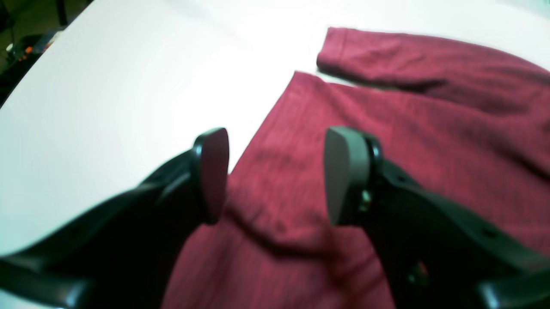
(1) What depth does the camera see the spot at (491, 13) at?
[1] 56.2 cm
[2] 26.3 cm
Solution: 2
(2) What depth does the camera see the spot at (454, 56) at?
[1] 23.2 cm
[2] 13.8 cm
[3] 8.2 cm
[4] 39.1 cm
Solution: 1
(3) What depth does the camera see the spot at (14, 95) at?
[1] 26.1 cm
[2] 14.7 cm
Solution: 1
(4) What depth does the camera see the spot at (331, 237) at?
[1] 15.3 cm
[2] 7.1 cm
Solution: 1
(5) What depth does the camera see the spot at (31, 89) at?
[1] 18.5 cm
[2] 9.1 cm
[3] 13.0 cm
[4] 26.4 cm
Solution: 4
(6) What depth does the camera see the spot at (247, 109) at?
[1] 21.8 cm
[2] 11.8 cm
Solution: 1
